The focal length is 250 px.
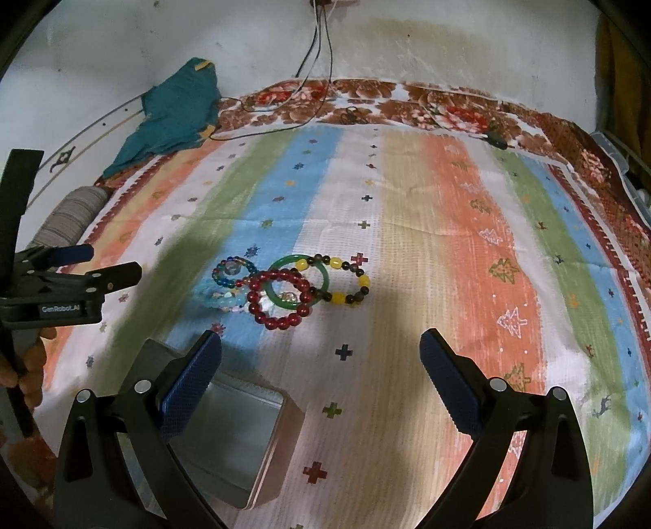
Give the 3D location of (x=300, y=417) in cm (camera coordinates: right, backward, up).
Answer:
(-2.0, -17.6, -12.3)

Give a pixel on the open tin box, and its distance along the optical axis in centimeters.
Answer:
(240, 440), 12.3 centimeters

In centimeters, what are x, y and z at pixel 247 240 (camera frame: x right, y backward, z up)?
(-11.0, -34.2, 3.6)

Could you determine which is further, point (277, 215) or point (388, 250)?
point (277, 215)

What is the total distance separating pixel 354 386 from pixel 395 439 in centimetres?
6.1

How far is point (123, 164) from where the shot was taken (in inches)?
24.74

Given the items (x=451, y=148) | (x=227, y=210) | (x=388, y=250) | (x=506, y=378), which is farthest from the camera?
(x=451, y=148)

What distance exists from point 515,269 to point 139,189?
82.6 cm

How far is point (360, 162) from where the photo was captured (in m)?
0.453

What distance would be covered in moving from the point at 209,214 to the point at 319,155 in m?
0.254

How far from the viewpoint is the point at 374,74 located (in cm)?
70.9

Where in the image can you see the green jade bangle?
(326, 276)

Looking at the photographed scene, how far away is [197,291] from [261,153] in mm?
378

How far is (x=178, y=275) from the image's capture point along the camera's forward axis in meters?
0.308

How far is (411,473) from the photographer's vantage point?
141 millimetres

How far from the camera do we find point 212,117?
2.405 ft

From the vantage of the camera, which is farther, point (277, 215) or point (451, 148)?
point (451, 148)

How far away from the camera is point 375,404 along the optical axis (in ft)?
0.618

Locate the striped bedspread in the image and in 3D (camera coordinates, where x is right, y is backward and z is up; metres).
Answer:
[407, 204], at (0.124, -0.356, 0.093)

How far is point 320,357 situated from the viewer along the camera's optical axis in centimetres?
22.5
